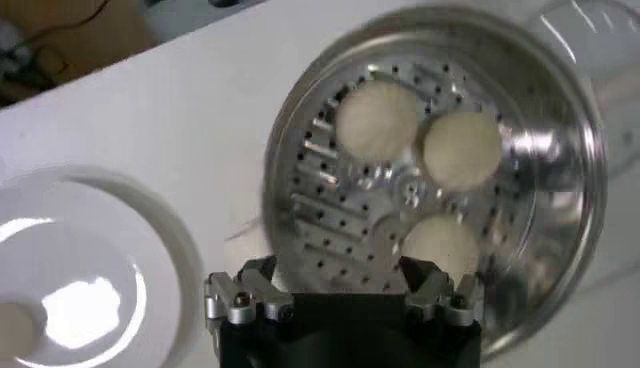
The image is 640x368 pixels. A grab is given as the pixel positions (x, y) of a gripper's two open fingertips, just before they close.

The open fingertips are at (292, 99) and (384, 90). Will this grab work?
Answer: No

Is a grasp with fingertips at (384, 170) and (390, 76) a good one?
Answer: Yes

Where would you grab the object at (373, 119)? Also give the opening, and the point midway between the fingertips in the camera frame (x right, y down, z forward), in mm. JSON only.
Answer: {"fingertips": [[370, 169], [382, 76]], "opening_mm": 87, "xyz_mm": [50, -61, 312]}

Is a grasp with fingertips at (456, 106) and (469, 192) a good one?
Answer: Yes

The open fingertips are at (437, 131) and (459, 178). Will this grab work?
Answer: No

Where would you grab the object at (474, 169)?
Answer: [[455, 105], [455, 197]]

